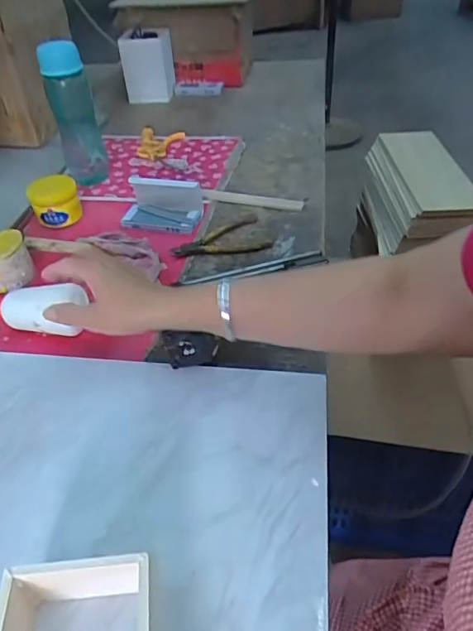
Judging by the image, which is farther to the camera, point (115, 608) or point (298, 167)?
point (298, 167)

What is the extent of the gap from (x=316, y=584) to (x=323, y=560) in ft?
0.06

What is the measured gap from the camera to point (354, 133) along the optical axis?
8.750 feet

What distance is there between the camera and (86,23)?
1.67m

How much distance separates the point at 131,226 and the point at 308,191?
314 millimetres

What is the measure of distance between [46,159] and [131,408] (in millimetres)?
662

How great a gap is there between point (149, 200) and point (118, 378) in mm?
387

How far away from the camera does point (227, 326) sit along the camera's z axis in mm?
447

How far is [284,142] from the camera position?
1031 mm

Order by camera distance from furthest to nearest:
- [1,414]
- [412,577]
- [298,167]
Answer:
[298,167] → [1,414] → [412,577]

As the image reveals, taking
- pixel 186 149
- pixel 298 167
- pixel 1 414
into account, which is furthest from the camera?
pixel 186 149

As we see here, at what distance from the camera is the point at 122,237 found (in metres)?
0.74

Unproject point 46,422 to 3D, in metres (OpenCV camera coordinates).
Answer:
(-0.195, 0.110, 0.491)

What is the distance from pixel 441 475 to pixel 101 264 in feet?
2.13

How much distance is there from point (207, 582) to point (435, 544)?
78.3cm

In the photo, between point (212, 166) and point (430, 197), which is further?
point (430, 197)

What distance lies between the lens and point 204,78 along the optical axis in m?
1.37

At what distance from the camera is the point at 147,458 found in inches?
18.08

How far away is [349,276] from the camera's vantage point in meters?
0.41

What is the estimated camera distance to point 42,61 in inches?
33.20

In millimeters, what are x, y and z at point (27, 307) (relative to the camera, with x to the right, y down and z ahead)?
(-261, -10, 598)

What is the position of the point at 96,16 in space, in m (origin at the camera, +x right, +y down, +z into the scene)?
(-0.460, -0.978, 1.566)

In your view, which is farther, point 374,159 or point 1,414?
point 374,159
